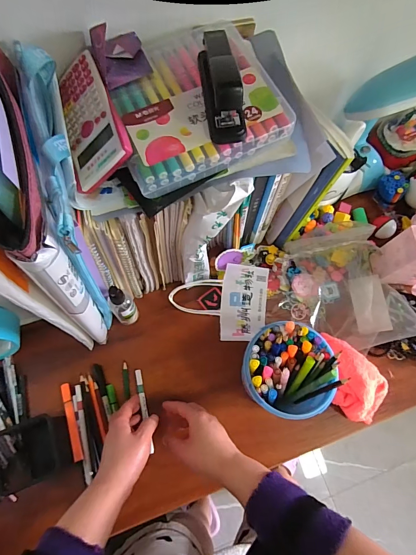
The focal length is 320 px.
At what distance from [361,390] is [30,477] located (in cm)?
54.0

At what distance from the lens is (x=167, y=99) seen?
1.194ft

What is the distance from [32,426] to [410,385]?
2.156 ft

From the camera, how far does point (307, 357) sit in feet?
1.526

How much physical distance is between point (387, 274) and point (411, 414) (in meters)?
0.927

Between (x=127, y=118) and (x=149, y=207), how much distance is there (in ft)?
0.325

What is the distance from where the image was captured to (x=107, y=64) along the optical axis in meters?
0.364

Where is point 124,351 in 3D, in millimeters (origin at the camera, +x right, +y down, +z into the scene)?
(-149, 132, 580)

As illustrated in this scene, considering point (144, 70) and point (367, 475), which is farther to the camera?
point (367, 475)

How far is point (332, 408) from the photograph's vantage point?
55.8cm

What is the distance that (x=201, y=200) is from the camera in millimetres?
382

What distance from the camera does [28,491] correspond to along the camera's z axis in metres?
0.503

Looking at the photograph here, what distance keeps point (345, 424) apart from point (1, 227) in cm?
57.5

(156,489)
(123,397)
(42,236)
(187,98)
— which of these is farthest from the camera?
(123,397)

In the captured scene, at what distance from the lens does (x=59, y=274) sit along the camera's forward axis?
1.025ft

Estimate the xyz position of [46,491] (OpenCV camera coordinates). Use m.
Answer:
(-0.250, 0.331, 0.501)

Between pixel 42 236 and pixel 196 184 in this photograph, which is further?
pixel 196 184

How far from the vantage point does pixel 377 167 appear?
68.1 centimetres

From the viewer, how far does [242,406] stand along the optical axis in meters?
0.556

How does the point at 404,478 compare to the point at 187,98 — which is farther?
the point at 404,478

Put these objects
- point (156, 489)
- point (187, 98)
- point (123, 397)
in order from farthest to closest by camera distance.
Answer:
point (123, 397), point (156, 489), point (187, 98)

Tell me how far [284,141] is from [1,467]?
0.616m

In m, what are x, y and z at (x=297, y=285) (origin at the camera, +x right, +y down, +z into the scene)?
(0.171, 0.016, 0.617)
